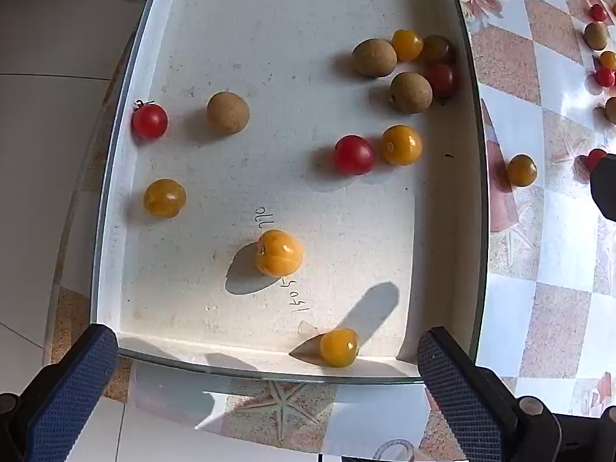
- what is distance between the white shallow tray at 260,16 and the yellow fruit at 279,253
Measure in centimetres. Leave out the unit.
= 17
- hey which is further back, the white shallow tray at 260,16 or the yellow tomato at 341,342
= white shallow tray
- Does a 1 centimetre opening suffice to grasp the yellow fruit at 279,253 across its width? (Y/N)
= N
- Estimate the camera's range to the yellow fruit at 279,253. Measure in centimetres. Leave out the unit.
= 18
